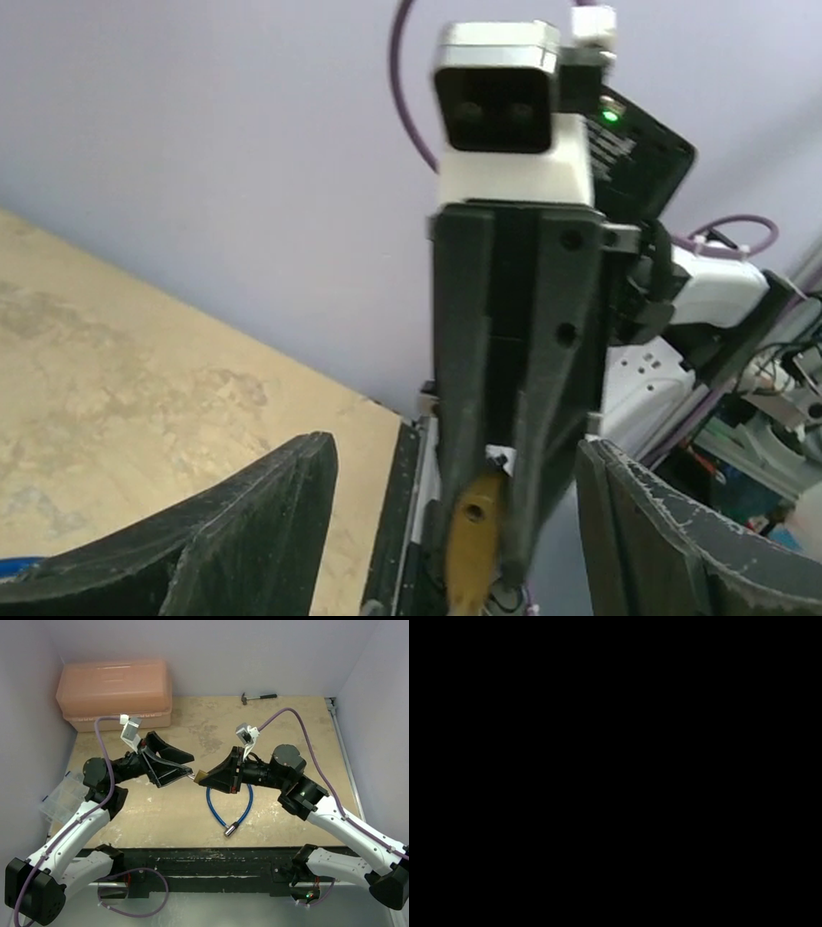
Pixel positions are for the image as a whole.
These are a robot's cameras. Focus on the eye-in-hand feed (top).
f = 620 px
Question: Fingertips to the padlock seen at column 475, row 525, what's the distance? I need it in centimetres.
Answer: 3.7 centimetres

